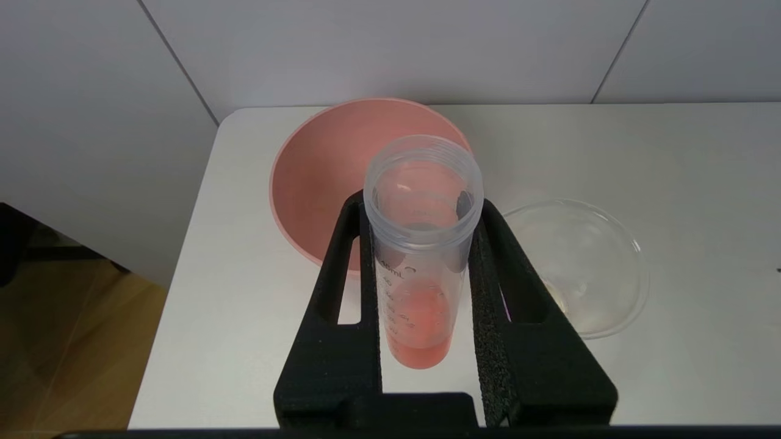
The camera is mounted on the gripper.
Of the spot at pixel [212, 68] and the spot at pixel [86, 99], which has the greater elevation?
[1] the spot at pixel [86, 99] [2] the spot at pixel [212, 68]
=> 2
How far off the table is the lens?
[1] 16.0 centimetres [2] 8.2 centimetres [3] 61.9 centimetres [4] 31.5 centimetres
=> 4
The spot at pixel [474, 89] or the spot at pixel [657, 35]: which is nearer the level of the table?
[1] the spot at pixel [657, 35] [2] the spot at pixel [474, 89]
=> 2
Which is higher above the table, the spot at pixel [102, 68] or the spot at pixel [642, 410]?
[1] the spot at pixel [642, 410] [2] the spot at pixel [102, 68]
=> 2
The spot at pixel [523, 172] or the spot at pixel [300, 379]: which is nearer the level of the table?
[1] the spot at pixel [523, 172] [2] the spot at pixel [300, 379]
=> 1
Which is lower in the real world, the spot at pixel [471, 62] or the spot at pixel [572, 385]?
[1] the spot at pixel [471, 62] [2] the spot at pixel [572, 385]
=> 1
